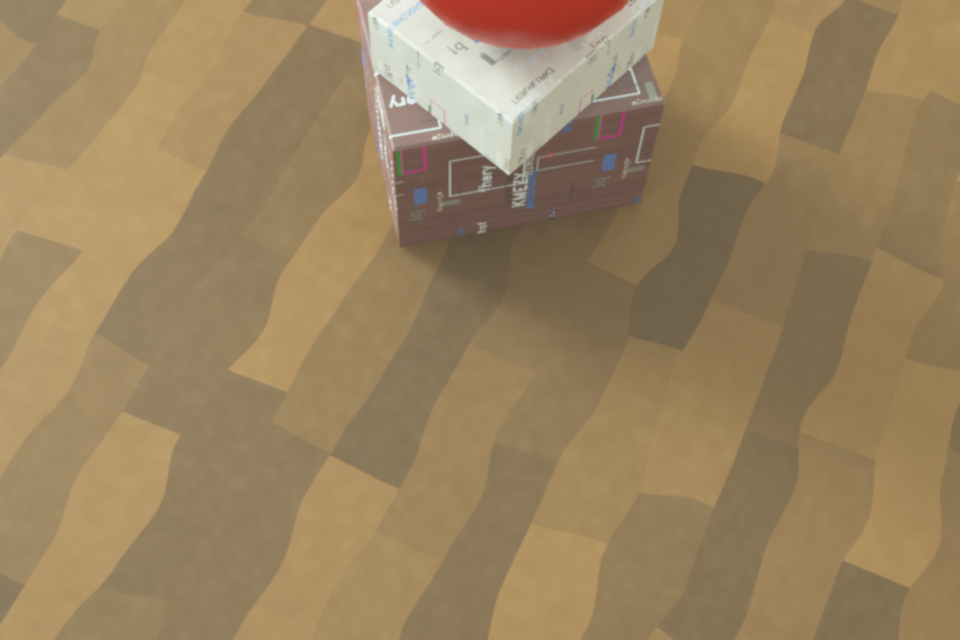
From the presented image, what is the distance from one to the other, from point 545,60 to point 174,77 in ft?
0.549

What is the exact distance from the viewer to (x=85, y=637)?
1.199ft

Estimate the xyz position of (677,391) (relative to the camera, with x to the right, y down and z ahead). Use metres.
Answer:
(0.065, 0.023, 0.406)

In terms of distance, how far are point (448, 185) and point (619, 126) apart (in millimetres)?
58

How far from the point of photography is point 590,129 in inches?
15.41

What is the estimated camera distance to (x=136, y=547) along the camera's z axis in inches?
14.90

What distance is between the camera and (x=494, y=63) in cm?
35.9

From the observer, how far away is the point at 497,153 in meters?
0.369

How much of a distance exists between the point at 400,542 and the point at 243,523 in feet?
0.160

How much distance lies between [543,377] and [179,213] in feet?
0.461

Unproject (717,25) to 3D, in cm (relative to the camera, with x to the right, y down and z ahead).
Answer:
(9.1, -11.3, 47.8)

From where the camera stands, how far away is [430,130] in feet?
1.249

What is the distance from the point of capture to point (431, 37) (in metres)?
0.363

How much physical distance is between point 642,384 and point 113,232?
0.620 feet

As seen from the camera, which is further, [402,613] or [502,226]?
[502,226]

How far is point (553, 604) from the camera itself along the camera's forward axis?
37.3cm

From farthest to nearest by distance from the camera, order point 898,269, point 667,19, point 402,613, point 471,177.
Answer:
point 667,19 > point 898,269 > point 471,177 > point 402,613

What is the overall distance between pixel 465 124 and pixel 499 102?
21mm

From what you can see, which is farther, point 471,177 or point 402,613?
point 471,177

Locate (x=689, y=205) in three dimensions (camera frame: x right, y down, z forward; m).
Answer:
(0.074, -0.041, 0.440)

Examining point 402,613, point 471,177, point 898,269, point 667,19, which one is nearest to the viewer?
point 402,613

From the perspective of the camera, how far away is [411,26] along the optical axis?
365 mm
